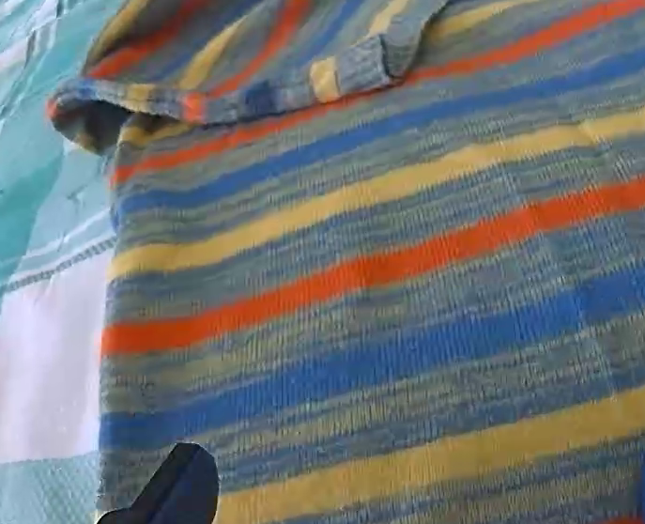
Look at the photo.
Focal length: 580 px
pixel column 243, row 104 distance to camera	21.5cm
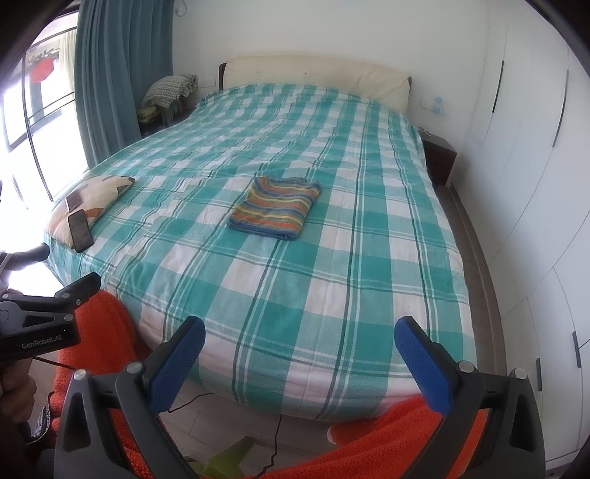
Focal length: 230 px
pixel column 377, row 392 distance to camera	32.2cm
